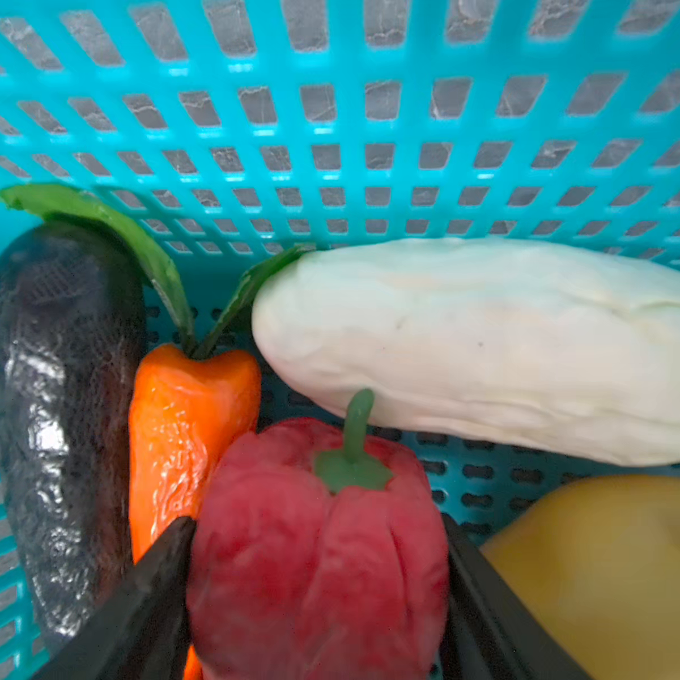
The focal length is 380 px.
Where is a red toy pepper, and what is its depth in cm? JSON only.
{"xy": [316, 591], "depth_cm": 7.1}
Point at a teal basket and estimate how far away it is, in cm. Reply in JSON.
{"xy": [656, 128], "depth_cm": 6.4}
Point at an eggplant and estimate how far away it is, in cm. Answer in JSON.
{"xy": [63, 345], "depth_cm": 9.8}
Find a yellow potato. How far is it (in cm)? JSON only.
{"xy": [679, 579], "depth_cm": 7.6}
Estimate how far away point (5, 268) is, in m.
0.097
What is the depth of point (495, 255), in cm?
8.9
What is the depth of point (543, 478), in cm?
12.5
